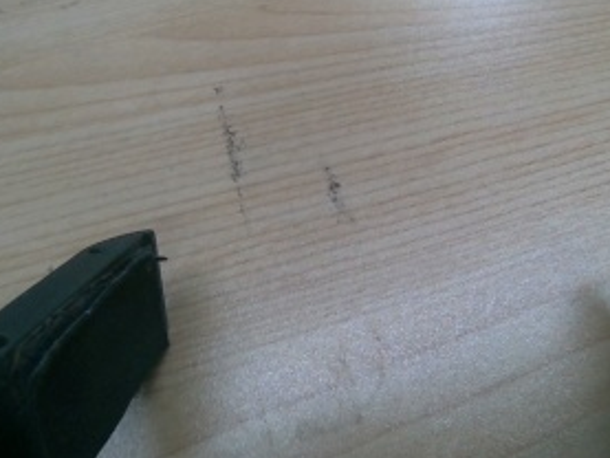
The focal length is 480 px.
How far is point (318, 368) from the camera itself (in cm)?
9.5

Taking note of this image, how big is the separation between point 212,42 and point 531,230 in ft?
0.322

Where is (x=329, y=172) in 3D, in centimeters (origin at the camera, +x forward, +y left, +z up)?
(11.4, -0.6, 1.3)

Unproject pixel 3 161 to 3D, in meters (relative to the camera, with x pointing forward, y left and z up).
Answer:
(0.124, 0.074, 0.017)

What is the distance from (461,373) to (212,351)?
0.049 m

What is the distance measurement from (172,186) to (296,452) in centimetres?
6.5

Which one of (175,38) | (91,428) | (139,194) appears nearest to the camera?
(91,428)

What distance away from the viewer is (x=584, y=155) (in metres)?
0.109

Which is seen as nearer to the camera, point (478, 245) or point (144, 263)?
point (144, 263)

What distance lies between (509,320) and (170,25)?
12.0 cm

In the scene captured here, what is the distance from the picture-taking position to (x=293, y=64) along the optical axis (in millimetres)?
129

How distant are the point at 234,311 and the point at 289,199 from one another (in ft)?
0.093

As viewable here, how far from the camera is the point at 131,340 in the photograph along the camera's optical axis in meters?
0.077

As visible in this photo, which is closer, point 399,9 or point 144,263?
point 144,263

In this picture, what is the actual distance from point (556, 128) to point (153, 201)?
0.099 meters

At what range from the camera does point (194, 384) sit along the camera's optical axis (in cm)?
9.6

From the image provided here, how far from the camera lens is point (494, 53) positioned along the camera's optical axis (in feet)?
0.409

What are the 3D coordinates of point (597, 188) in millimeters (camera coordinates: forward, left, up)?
(105, -68, 9)

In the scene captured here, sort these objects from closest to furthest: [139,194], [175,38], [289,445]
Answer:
[289,445] → [139,194] → [175,38]

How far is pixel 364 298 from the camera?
100 mm

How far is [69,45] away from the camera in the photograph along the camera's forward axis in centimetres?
14.0

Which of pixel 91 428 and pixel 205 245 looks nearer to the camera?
pixel 91 428

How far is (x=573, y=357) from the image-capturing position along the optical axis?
0.090m
